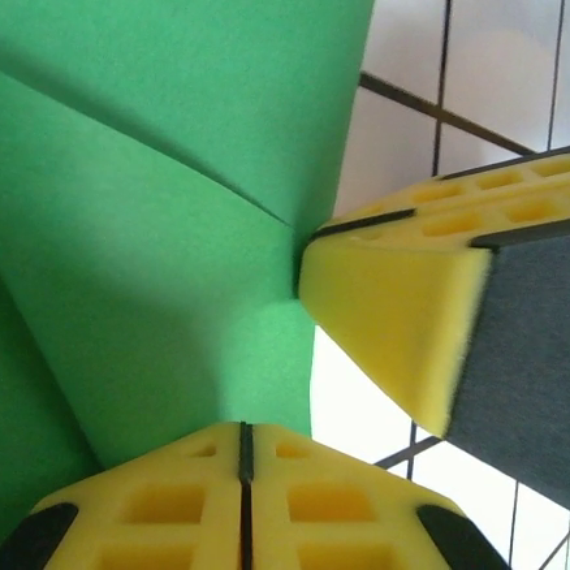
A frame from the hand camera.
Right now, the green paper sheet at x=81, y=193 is 0.054 m from the gripper tips.
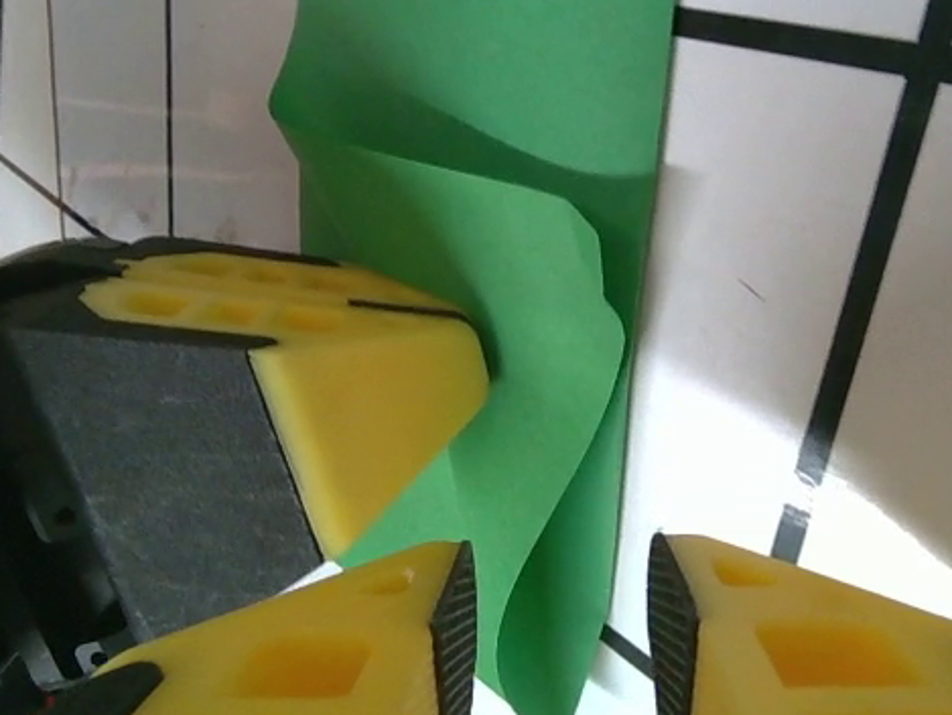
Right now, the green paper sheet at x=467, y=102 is 0.083 m from the gripper tips.
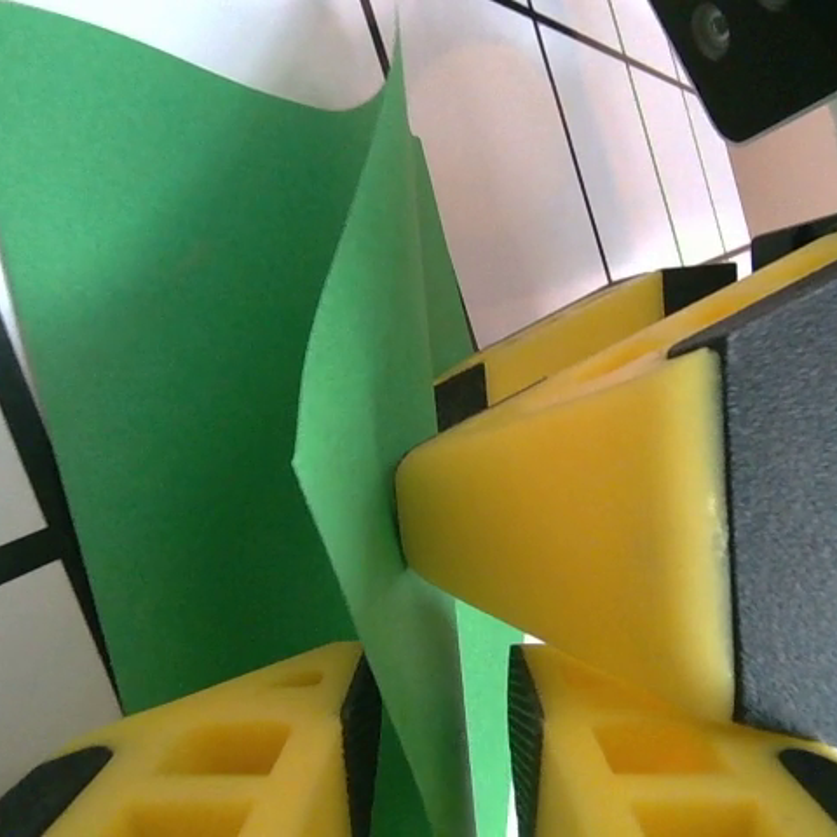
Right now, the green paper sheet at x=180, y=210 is 0.077 m from the gripper tips.
